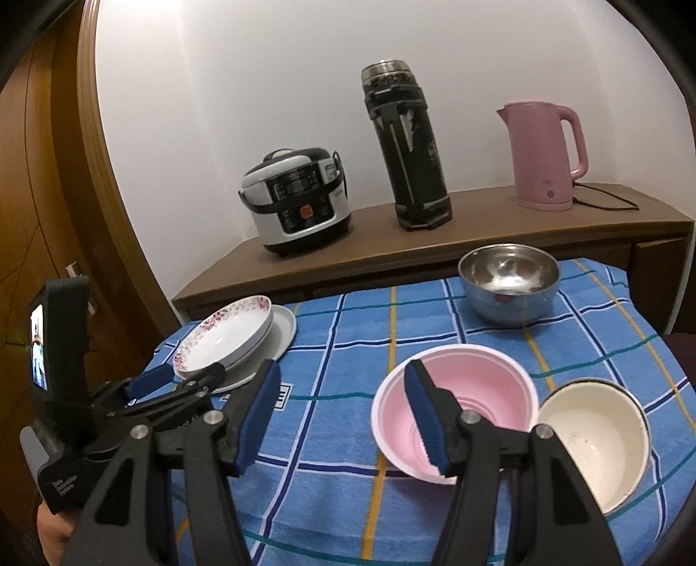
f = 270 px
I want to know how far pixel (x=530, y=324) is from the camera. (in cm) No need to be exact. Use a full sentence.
Relative to the camera, pixel (x=530, y=324) sits at a depth of 25 centimetres.
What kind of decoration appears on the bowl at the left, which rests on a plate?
A reddish floral pattern
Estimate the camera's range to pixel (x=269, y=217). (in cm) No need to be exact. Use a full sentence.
Pixel (x=269, y=217) has a depth from the camera of 50 centimetres.
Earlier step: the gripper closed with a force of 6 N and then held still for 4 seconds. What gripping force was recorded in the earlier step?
6 N
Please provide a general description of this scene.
Several bowls and a plate rest on a cloth-covered surface in the foreground. Behind them, a brown ledge against a pale wall holds a rice cooker, a tall dark flask and an electric kettle. Parts of black gripping devices with blue pads are visible in front.
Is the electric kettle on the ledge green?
No, the electric kettle on the ledge is pink.
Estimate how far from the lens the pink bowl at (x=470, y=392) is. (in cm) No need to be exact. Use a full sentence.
Measured from the camera, the pink bowl at (x=470, y=392) is 20 centimetres away.
